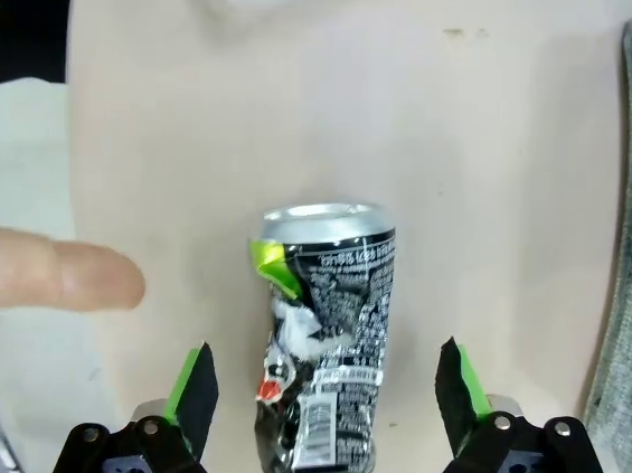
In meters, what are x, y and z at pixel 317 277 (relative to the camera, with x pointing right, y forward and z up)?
(0.000, 0.123, -0.013)

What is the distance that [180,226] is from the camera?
16.0cm

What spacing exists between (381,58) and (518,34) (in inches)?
2.71

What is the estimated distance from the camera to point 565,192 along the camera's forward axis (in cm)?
17.1

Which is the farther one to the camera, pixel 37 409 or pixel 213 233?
pixel 37 409

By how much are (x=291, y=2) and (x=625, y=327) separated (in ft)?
0.751

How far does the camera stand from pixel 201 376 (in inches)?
4.88

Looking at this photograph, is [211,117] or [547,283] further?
[547,283]

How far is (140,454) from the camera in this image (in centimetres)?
8.3

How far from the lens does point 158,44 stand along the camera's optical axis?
0.144 meters

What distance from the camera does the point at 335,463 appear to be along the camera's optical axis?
0.134 m

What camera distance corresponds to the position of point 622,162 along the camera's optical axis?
16.9 cm

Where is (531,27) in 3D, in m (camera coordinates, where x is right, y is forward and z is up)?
(0.101, 0.153, 0.098)

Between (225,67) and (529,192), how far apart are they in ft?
0.470

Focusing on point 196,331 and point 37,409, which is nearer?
point 196,331

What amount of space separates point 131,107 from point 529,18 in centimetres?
18.2

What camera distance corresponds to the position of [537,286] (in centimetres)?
17.9

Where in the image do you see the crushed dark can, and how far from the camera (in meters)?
(328, 311), 0.127 meters
